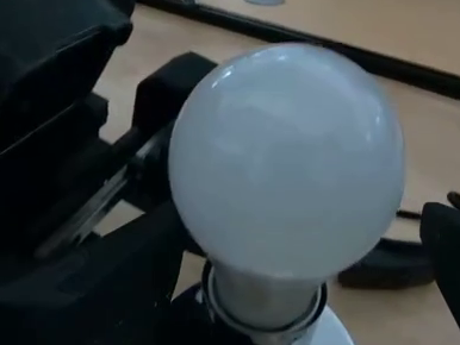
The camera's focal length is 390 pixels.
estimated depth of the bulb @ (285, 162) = 7.8 centimetres
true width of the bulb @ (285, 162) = 5.3 centimetres
